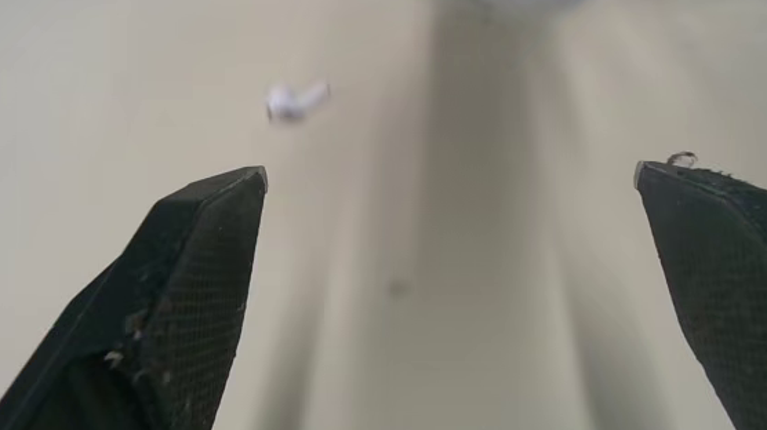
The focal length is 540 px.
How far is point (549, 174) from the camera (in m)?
0.198
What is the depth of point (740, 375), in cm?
7.1
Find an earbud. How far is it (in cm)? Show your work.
Location: (298, 99)
Edges: (265, 106), (323, 102)
Span in pixels = √((323 − 265)² + (106 − 102)²) = 58 px
Physical span ≈ 2.9 cm
Distance from the camera = focal length × physical span ÷ span in pixels = 540 × 2.9 ÷ 58 = 27.0 cm
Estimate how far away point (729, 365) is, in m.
0.074
